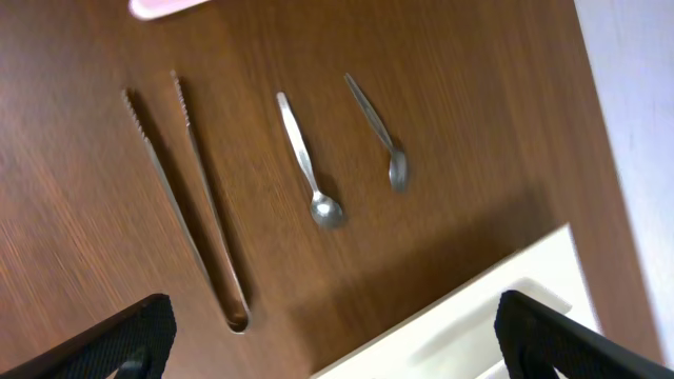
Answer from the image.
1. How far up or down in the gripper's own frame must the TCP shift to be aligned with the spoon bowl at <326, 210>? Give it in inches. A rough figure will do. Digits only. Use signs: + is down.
3
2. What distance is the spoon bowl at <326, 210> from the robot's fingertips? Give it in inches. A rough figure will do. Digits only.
9
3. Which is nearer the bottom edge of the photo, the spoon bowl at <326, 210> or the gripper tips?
the gripper tips
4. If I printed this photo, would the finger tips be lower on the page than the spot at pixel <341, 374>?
no
